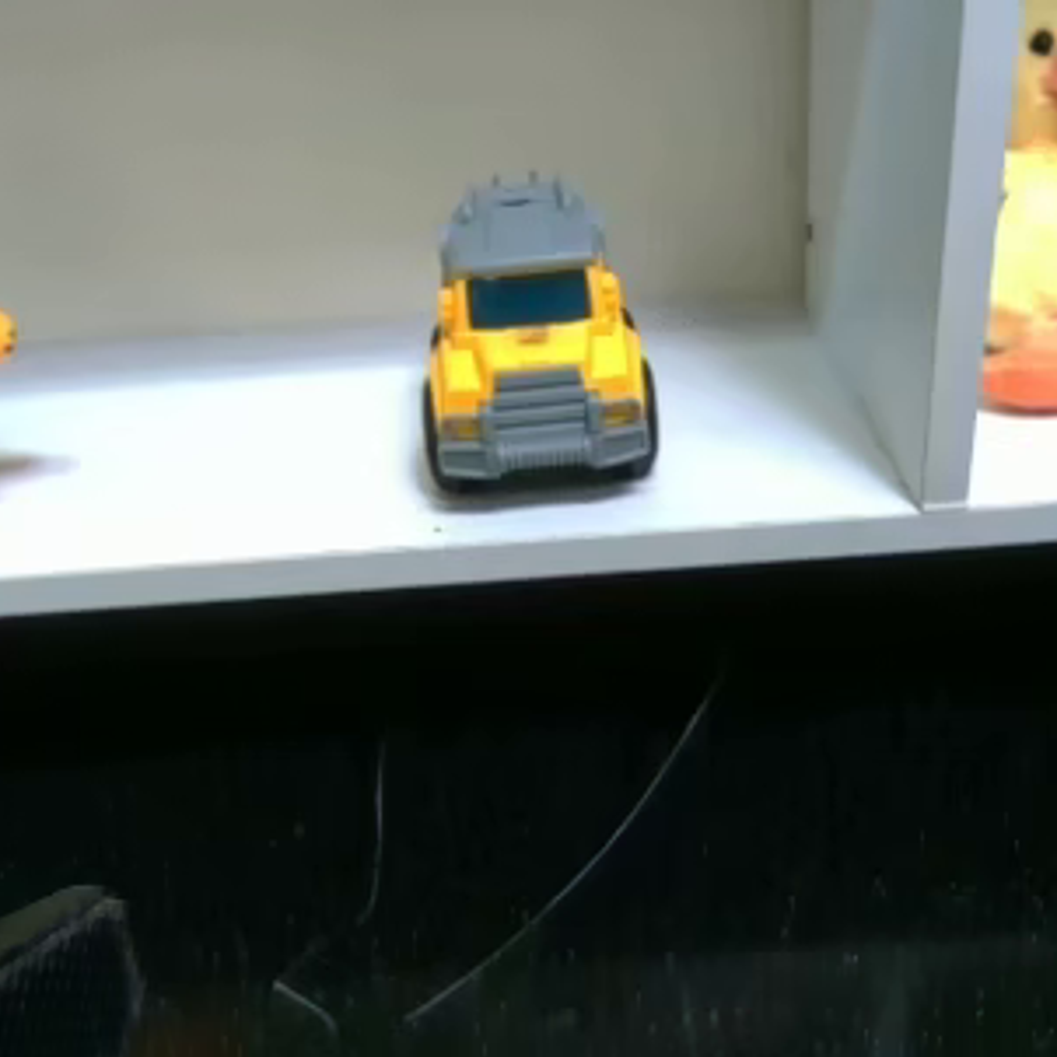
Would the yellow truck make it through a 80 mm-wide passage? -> Yes
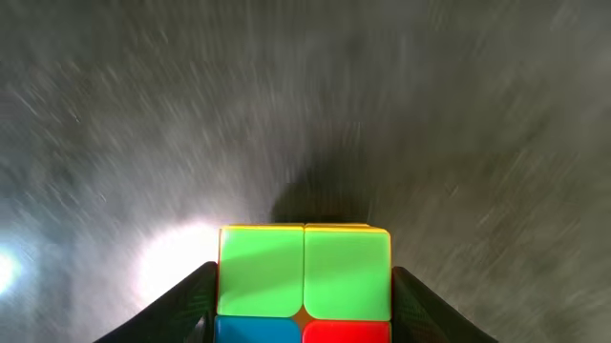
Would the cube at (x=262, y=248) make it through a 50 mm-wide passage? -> Yes
